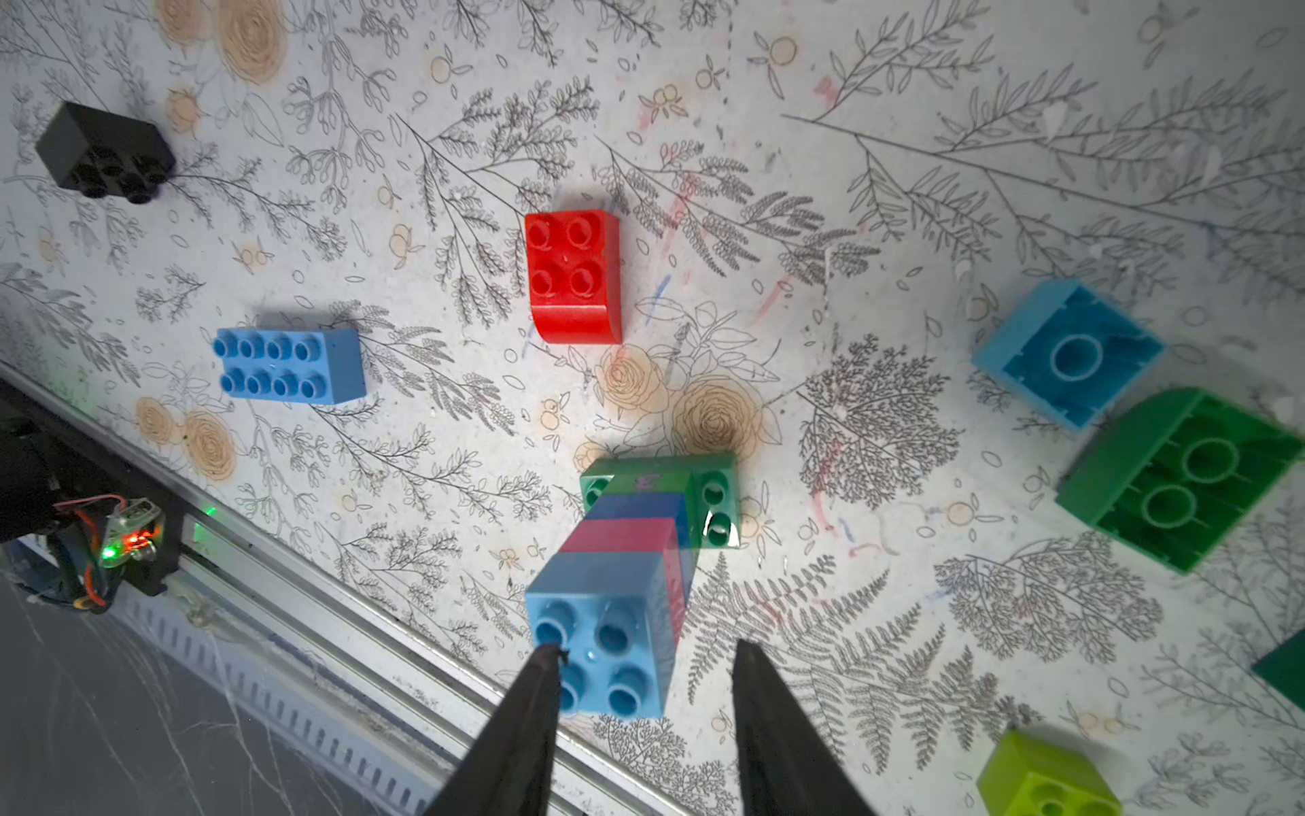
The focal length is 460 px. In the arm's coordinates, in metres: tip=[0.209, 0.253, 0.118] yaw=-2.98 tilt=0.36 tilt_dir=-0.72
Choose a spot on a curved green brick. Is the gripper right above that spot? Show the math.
Curved green brick: at (704, 477)
Spot straight below the gripper: (664, 617)
Error right in the picture: about 0.000 m
Error up in the picture: about 0.009 m
Picture right, in the arm's axes = (cos(yaw), sin(yaw)) = (cos(-2.98), sin(-2.98)) = (-0.987, -0.161)
Picture up, in the arm's axes = (-sin(yaw), cos(yaw)) = (0.161, -0.987)
Move = error right * picture right + error up * picture up = 0.000 * (-0.987, -0.161) + 0.009 * (0.161, -0.987) = (0.001, -0.009) m
New position = tip + move = (0.209, 0.253) + (0.001, -0.009) = (0.210, 0.244) m
Distance to move = sqrt(0.001^2 + (-0.009)^2) = 0.009 m
Lined up (within 0.02 m)? 0.009 < 0.02, so yes
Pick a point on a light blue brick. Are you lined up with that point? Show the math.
Light blue brick: at (283, 366)
Spot straight below the gripper: (664, 617)
Error right in the picture: about -0.199 m
Error up in the picture: about 0.044 m
Picture right, in the arm's axes = (cos(yaw), sin(yaw)) = (cos(-2.98), sin(-2.98)) = (-0.987, -0.161)
Picture up, in the arm's axes = (-sin(yaw), cos(yaw)) = (0.161, -0.987)
Move = error right * picture right + error up * picture up = -0.199 * (-0.987, -0.161) + 0.044 * (0.161, -0.987) = (0.203, -0.011) m
New position = tip + move = (0.209, 0.253) + (0.203, -0.011) = (0.412, 0.242) m
Distance to move = sqrt(0.203^2 + (-0.011)^2) = 0.203 m
Lined up (within 0.02 m)? 0.203 >= 0.02, so no
